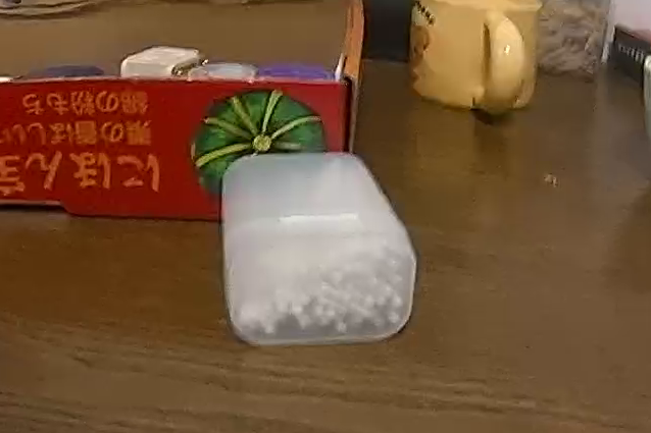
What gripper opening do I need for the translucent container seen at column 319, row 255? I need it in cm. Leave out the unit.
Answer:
6.6
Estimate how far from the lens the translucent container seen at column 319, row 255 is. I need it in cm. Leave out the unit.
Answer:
25.0
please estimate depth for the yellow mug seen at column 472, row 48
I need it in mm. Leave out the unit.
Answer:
466
